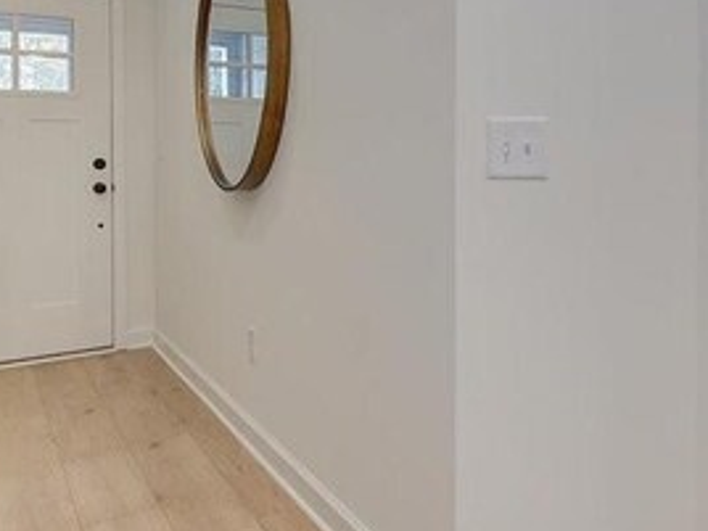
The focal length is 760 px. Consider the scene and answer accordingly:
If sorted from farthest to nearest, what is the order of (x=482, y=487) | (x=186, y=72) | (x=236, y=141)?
1. (x=186, y=72)
2. (x=236, y=141)
3. (x=482, y=487)

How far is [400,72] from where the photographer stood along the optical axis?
178 cm

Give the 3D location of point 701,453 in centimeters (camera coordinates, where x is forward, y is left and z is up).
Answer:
(153, -73, -39)

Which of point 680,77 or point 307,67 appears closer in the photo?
point 680,77

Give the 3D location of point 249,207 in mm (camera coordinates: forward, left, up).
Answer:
(2961, 363, 231)

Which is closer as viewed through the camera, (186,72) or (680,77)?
(680,77)

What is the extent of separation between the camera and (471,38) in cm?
152

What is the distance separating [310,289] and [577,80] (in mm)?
1206

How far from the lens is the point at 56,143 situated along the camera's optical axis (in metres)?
4.24

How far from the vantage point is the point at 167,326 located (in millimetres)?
4294

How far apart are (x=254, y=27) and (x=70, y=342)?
7.76ft

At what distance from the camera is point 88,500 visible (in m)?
2.75

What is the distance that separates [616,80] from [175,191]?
289 centimetres

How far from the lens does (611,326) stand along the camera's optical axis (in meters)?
1.53

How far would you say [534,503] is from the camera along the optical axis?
166 centimetres

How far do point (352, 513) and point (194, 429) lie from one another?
122 centimetres

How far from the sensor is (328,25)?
217 cm

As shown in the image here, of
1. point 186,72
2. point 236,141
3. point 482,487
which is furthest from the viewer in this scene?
point 186,72

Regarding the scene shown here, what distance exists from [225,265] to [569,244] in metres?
2.00

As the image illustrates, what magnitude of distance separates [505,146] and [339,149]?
2.33 feet

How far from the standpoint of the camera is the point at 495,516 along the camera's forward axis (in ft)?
5.56

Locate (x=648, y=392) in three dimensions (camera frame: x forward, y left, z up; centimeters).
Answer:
(153, -61, -26)

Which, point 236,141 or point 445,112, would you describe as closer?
point 445,112
